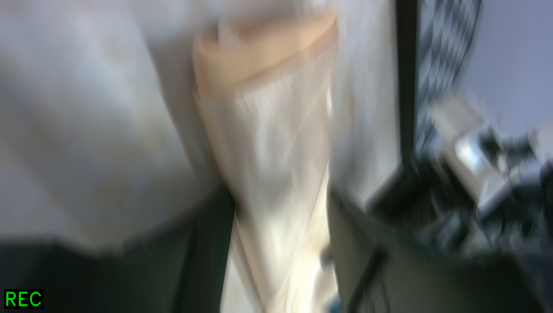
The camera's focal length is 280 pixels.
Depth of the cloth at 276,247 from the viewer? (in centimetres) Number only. 16
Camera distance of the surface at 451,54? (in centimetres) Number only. 40
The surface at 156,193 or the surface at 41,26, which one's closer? surface at 41,26
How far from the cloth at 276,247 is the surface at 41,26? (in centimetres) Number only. 14
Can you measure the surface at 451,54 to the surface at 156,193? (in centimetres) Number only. 44
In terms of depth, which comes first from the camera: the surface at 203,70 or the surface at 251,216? surface at 203,70
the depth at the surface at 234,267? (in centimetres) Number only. 18
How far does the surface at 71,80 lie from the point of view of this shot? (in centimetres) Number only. 8
